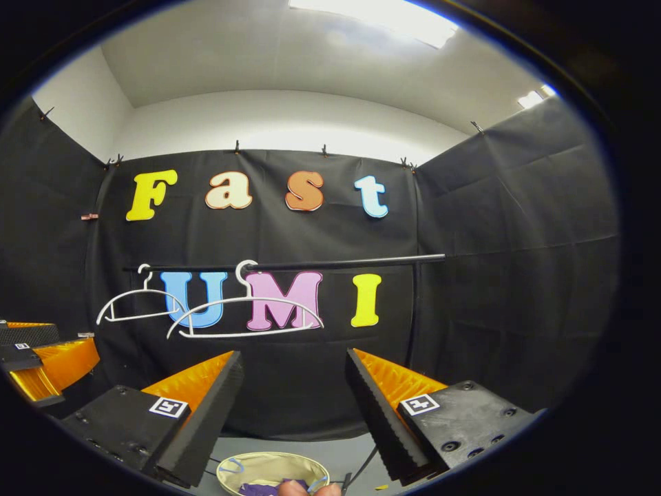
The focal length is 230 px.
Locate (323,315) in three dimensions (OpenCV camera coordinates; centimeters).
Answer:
(-2.7, 37.3, 102.6)

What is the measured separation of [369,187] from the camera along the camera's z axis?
123.1 cm

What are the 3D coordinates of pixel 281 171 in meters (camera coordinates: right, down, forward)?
(-0.247, -0.464, 1.081)

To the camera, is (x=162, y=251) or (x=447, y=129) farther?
(x=447, y=129)

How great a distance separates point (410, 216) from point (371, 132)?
0.964 meters

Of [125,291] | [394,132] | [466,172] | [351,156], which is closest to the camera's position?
[125,291]

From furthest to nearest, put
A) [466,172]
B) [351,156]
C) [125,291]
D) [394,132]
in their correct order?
[394,132]
[351,156]
[466,172]
[125,291]

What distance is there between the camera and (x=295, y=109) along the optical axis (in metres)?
1.521

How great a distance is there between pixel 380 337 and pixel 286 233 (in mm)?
812

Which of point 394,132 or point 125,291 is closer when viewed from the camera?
point 125,291

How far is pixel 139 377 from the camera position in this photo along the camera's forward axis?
0.600 meters

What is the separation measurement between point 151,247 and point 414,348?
1.587 m

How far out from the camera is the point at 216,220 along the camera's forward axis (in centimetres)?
93.5

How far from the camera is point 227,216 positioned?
0.957 metres

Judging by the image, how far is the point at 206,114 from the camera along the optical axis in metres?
1.276

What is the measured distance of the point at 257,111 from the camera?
1.428 metres

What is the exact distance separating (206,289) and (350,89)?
7.527 ft

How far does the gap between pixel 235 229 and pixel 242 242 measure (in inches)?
3.10

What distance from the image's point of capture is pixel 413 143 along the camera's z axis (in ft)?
5.772

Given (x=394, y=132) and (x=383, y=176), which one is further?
(x=394, y=132)

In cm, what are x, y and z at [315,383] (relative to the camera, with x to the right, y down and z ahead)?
(-4.2, 78.2, 93.1)

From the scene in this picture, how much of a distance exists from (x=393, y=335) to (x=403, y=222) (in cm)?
74.4

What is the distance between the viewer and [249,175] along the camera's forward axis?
3.360ft
